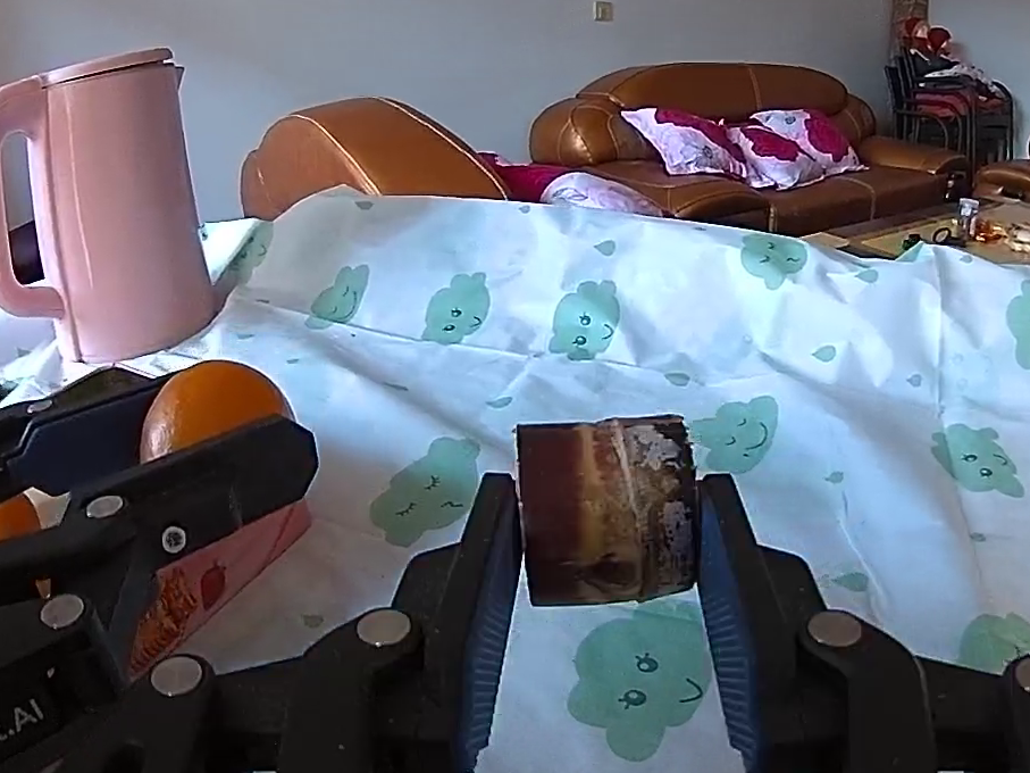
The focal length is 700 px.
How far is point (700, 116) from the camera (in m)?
2.918
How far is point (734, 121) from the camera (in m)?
3.009
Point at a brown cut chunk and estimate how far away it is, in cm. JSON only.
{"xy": [608, 513], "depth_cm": 10.9}
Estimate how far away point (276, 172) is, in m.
1.650
